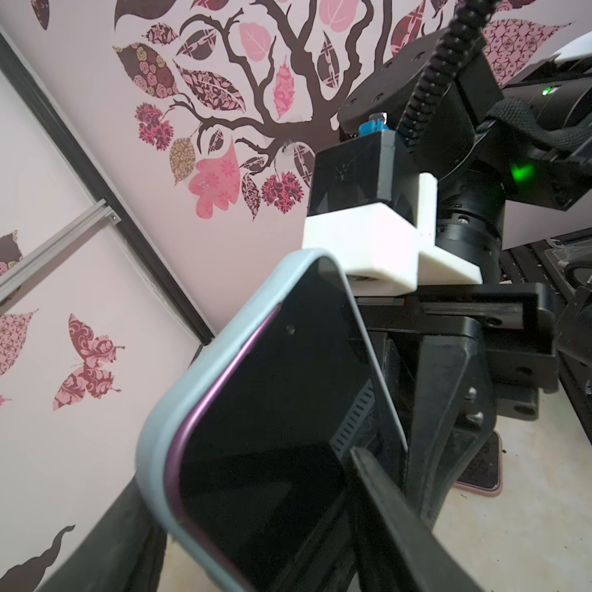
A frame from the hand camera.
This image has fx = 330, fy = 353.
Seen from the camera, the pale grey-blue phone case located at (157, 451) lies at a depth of 2.3 inches.
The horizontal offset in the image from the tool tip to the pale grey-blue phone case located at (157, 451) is 0.7 inches to the left.
